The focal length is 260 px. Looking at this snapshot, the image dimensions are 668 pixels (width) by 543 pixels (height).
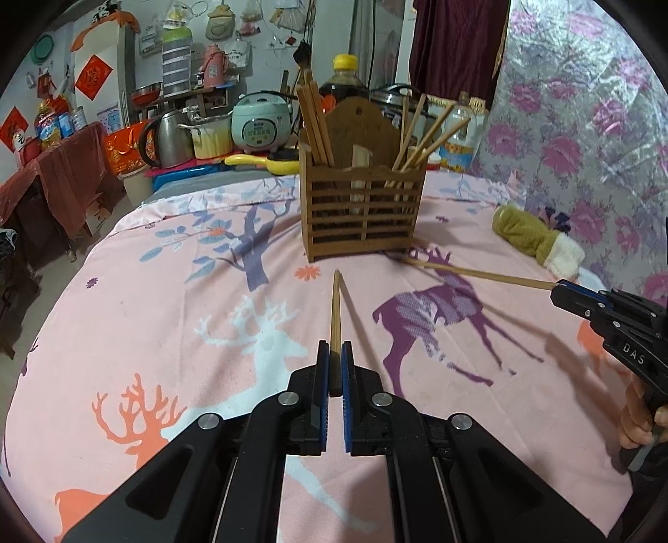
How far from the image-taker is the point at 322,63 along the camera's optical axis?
1.53 m

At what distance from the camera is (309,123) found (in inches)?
7.98

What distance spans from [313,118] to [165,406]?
275 mm

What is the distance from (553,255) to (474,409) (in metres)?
0.33

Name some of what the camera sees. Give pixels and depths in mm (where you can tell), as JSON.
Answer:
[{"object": "kettle", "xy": [164, 138], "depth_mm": 657}, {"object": "brown slatted wooden holder", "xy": [362, 209], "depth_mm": 291}, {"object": "wooden chopstick", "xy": [335, 309]}]

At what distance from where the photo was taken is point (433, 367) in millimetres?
204

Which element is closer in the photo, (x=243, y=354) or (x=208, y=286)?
(x=243, y=354)

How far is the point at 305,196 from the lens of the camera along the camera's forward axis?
0.27m

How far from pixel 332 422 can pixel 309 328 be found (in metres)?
0.09

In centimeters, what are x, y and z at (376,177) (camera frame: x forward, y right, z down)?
(26.7, 4.6, -11.9)

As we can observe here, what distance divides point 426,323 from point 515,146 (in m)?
0.68

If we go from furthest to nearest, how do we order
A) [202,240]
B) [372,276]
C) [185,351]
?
1. [202,240]
2. [372,276]
3. [185,351]

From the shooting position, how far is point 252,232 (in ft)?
1.13

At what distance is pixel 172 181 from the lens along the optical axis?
28.24 inches

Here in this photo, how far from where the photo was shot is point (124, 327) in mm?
206

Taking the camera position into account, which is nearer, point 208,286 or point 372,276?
point 208,286

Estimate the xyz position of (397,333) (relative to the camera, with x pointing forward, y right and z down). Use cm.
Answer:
(23.2, 5.8, 4.6)

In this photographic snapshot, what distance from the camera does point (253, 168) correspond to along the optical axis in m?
0.67
